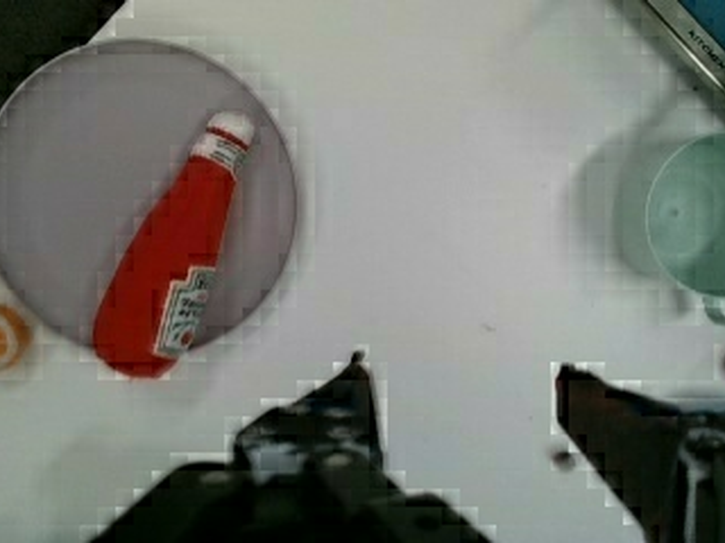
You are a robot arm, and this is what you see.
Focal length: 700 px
Find the depth of the ketchup bottle @ (171, 290).
A) 136 millimeters
B) 507 millimeters
C) 262 millimeters
D) 70 millimeters
Answer: B) 507 millimeters
What depth would a depth sensor at the camera report for point (116, 338)?
A) 1018 millimeters
B) 505 millimeters
Answer: B) 505 millimeters
Is it point (563, 458) or point (368, 521) that's closer to the camera?
A) point (563, 458)
B) point (368, 521)
Answer: B) point (368, 521)
